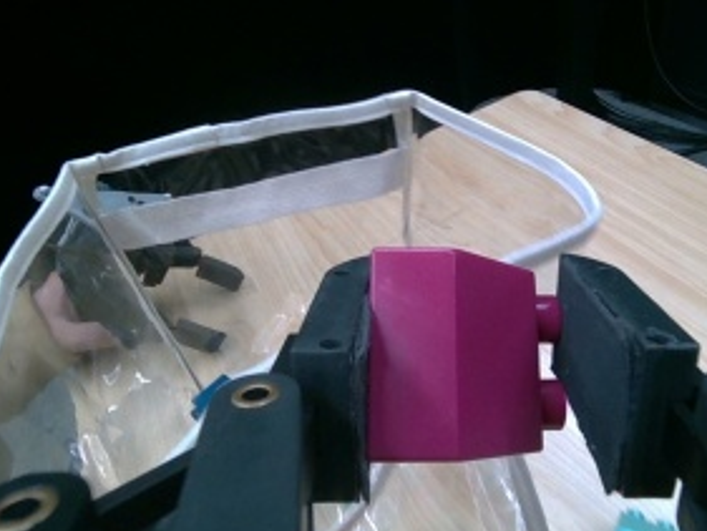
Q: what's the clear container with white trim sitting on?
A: It's sitting on the table.
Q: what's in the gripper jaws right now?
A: a magenta brick with studs
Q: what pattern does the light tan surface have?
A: wood grain
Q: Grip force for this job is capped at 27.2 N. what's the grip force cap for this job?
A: The grip force cap is 27.2 N.
Q: From the camera, how far is the magenta brick at [456, 356] (centimeters)? Round it. Just the number.
A: 8
